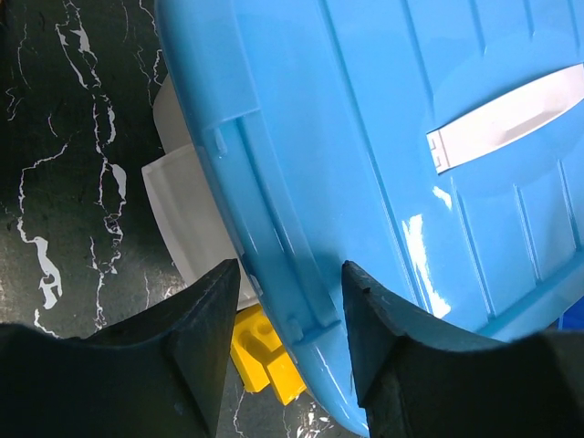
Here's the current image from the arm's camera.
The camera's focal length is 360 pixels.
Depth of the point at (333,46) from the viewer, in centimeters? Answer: Estimated at 14.7 centimeters.
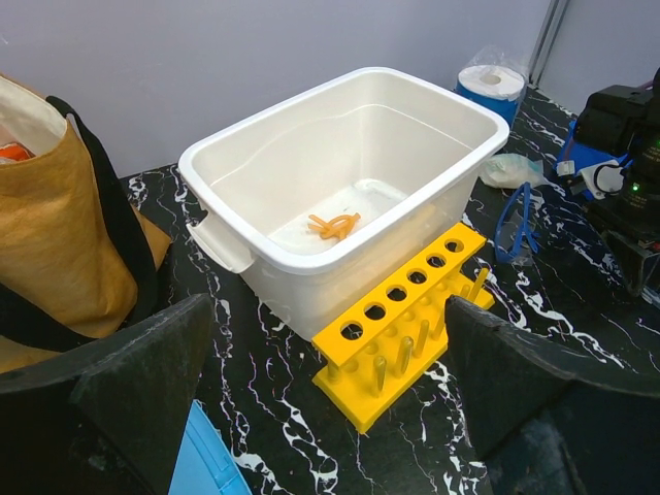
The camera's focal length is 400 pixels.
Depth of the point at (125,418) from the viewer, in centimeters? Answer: Estimated at 8.7 centimeters.
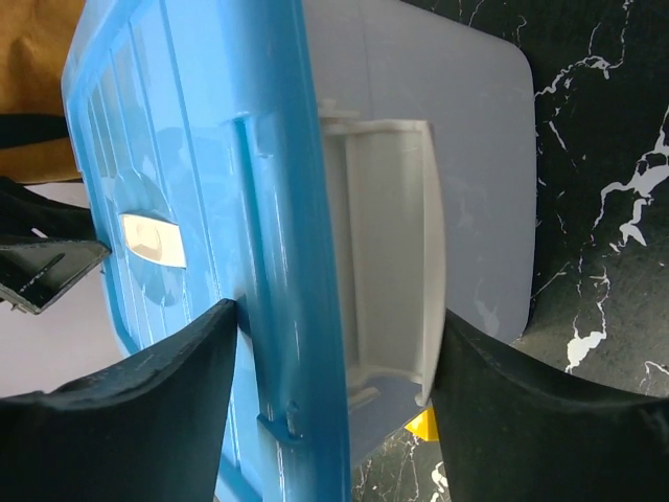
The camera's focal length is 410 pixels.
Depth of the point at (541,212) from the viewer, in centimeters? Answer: Estimated at 23.1 centimeters.
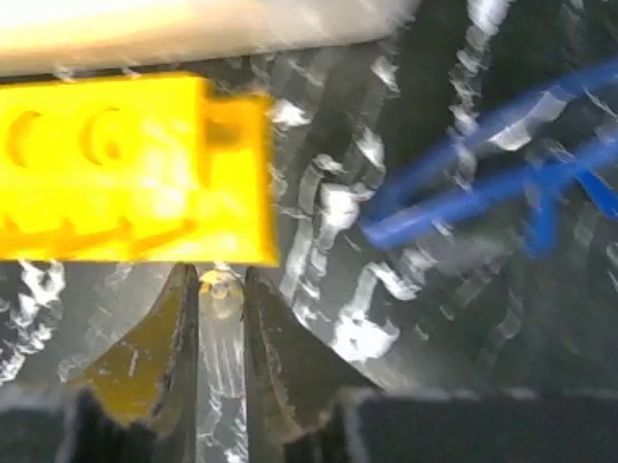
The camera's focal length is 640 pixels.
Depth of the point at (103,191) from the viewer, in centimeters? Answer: Estimated at 29.7 centimeters.
